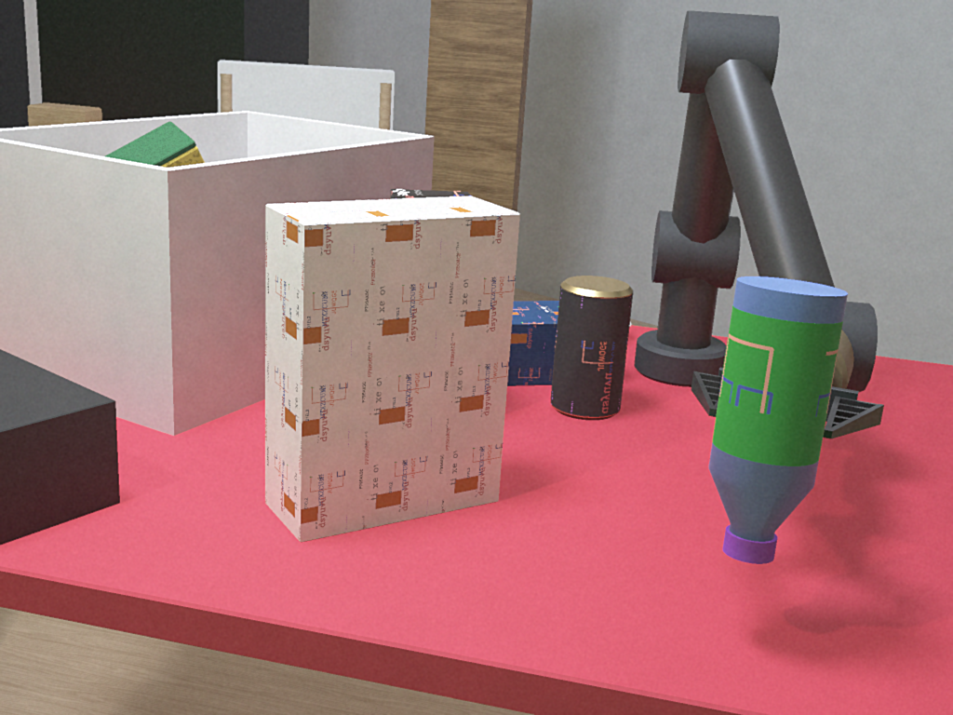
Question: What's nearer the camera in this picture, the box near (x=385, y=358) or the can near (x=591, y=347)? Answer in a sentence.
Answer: The box is nearer.

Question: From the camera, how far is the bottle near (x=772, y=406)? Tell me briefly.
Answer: 597 millimeters or so.

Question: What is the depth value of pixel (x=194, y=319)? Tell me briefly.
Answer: Maybe 900 millimeters.

